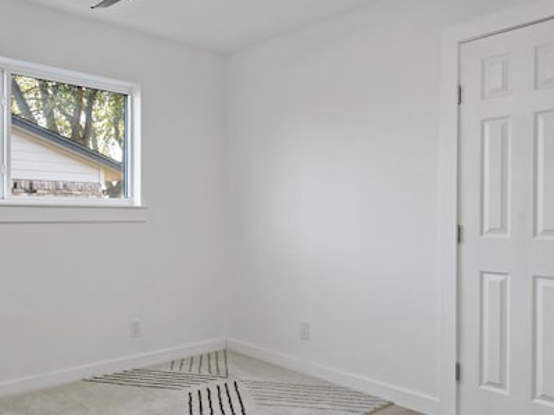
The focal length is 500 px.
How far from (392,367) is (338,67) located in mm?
1983

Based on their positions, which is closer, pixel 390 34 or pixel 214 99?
pixel 390 34

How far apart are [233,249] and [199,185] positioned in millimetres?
616

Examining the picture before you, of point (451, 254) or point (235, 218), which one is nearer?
point (451, 254)

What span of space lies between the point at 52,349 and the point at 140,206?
3.85 ft

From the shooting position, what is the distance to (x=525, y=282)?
8.59 ft

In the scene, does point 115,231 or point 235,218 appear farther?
point 235,218

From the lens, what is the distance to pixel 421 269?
3000 mm

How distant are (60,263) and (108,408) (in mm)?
1014

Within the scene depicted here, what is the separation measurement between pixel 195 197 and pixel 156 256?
595mm

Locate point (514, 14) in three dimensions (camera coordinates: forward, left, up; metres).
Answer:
(2.65, -1.18, 0.97)

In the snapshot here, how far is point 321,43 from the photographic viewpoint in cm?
356

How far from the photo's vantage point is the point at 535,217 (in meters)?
2.59

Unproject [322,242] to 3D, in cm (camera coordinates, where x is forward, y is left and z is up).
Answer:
(354, -31, -24)

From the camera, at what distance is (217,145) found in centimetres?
423

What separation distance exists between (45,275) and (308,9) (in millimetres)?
2455

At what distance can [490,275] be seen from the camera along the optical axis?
2.74 m

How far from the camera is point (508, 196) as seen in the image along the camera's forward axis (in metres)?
2.67

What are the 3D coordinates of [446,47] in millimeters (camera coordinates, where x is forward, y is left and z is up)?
(2888, -931, 884)

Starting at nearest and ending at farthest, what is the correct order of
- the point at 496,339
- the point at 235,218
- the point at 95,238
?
the point at 496,339
the point at 95,238
the point at 235,218

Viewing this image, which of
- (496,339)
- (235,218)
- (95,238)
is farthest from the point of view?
(235,218)

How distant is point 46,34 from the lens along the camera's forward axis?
318 centimetres

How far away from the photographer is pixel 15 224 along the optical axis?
9.90 feet
